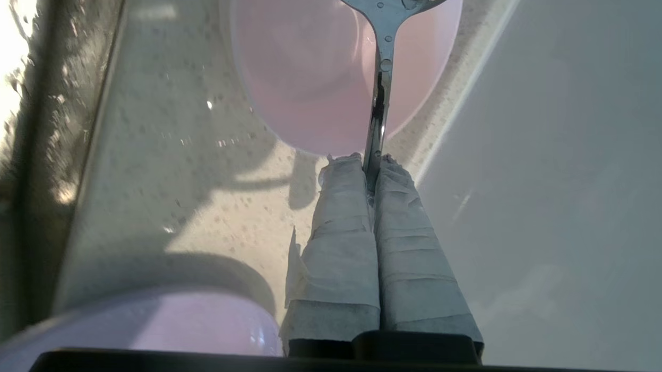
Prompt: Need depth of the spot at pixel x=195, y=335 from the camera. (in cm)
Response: 23.3cm

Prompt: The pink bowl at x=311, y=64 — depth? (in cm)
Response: 19.0cm

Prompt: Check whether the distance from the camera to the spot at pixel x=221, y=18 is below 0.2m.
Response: yes

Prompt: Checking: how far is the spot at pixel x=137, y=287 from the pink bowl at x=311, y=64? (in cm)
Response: 16.1cm

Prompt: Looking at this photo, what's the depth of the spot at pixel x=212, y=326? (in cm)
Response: 23.6cm

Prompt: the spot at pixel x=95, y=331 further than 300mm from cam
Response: no

